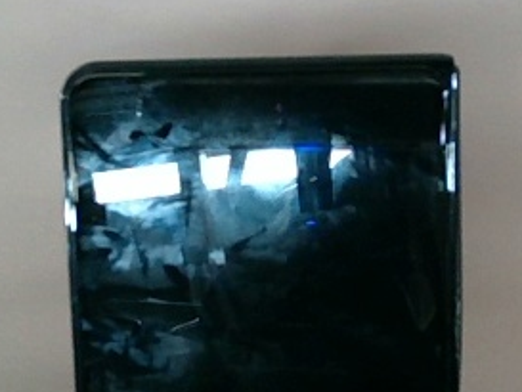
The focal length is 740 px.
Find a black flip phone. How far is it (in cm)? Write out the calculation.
Position in the image: (262, 217)
Edge pixels: (74, 342), (457, 336)
Size in the image = sqrt((457 - 74)^2 + (342 - 336)^2) = 383 px
Actual size ≈ 7.2 cm
Distance from the camera = focal length * actual size / size in the image = 740 * 7.2 / 383 = 13.9 cm
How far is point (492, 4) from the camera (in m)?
0.28
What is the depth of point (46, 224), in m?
0.30
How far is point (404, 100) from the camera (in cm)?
13.1
